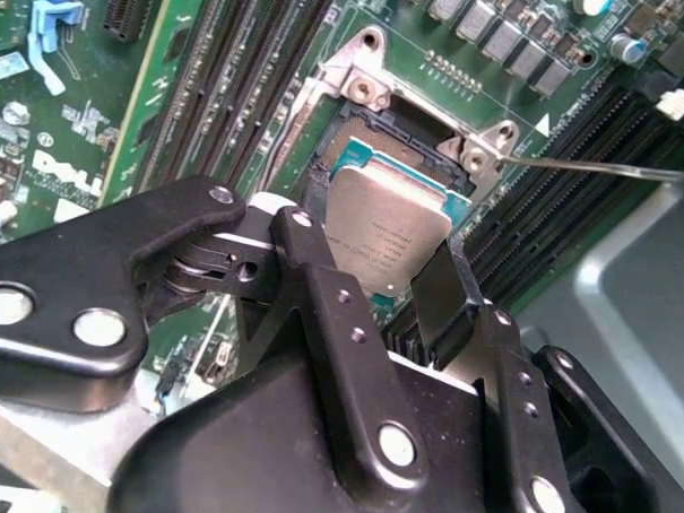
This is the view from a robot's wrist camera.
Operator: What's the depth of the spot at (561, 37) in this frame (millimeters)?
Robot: ~136 millimeters
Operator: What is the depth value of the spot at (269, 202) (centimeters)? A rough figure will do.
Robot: ~12 centimeters
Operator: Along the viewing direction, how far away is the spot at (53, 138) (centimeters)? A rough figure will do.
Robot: ~16 centimeters
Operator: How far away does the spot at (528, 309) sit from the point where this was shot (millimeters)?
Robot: ~200 millimeters
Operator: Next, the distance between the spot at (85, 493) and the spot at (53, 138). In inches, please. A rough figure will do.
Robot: ~6 inches
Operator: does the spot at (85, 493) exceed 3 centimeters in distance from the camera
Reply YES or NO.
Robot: YES
